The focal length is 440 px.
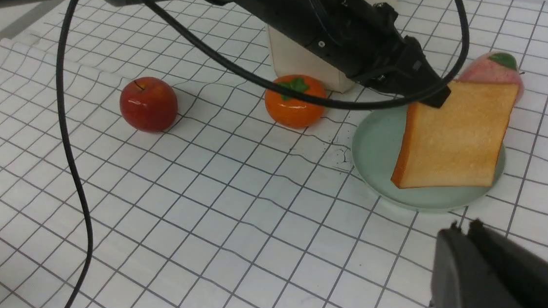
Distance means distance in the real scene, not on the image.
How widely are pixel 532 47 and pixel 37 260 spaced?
0.763 metres

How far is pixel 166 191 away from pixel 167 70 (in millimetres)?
277

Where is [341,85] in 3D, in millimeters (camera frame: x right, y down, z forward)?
(97, -99, 638)

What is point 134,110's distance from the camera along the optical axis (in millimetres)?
648

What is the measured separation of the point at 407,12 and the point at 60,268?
678 mm

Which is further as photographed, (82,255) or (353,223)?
(82,255)

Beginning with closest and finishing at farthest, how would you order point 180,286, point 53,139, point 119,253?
point 180,286, point 119,253, point 53,139

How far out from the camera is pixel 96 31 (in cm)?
94.8

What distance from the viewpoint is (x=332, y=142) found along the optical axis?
62.0 centimetres

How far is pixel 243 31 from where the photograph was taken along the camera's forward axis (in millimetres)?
839

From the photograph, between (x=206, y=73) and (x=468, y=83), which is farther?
(x=206, y=73)

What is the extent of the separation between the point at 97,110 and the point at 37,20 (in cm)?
41.8

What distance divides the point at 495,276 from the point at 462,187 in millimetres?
479

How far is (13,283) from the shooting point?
1.872ft

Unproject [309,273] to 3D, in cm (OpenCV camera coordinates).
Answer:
(4.0, 13.6, 50.2)

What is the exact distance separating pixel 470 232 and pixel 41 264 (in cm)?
60.1

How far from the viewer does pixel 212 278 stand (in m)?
0.520

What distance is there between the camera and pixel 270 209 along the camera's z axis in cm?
56.8

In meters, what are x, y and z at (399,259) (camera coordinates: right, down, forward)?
(0.140, 0.118, 0.491)

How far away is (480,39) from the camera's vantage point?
27.50 inches

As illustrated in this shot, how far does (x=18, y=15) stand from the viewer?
3.490 feet

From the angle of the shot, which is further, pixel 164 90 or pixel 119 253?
pixel 164 90

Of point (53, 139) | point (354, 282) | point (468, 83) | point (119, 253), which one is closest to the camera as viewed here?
point (468, 83)
